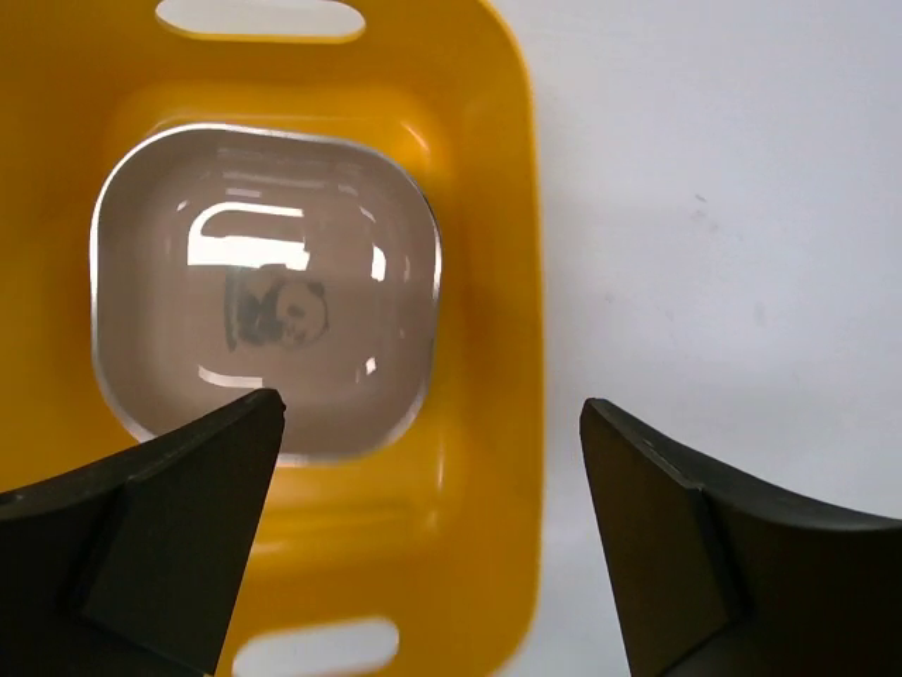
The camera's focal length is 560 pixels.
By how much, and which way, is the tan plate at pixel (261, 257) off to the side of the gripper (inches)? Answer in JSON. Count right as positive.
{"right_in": -3.5}
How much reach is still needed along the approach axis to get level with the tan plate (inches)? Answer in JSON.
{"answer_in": 4.9}
